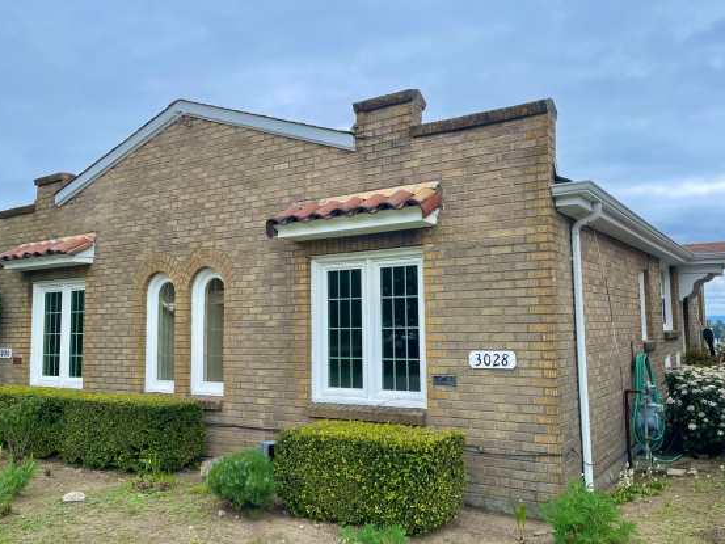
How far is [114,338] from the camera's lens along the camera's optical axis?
899cm

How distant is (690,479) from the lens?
7077mm

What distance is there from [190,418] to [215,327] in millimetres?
1368

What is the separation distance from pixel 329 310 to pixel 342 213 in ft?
4.79

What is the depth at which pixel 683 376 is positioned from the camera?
893 centimetres

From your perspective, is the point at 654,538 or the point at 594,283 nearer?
the point at 654,538

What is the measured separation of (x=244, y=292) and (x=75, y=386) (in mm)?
4191

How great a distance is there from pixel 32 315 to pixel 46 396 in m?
2.51

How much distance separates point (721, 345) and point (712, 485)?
13.8m

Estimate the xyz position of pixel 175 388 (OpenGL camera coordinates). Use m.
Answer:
(-2.74, -1.70, -8.22)

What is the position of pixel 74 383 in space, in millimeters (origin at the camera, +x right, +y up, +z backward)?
(-4945, -1911, -9706)

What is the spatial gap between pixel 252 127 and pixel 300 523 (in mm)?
5275

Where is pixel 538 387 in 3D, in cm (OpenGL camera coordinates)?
(174, -114, -547)

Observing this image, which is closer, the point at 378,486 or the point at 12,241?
the point at 378,486

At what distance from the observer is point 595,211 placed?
597 centimetres

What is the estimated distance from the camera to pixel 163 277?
8.85m

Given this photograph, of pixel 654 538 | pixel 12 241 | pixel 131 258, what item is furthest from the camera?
pixel 12 241

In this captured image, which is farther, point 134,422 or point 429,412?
point 134,422

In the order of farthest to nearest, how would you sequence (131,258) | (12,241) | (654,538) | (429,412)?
(12,241) → (131,258) → (429,412) → (654,538)

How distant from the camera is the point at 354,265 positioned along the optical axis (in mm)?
6881

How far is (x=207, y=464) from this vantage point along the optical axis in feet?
22.9

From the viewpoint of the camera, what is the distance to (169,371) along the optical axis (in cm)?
873

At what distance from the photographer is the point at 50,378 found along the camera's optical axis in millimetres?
10108
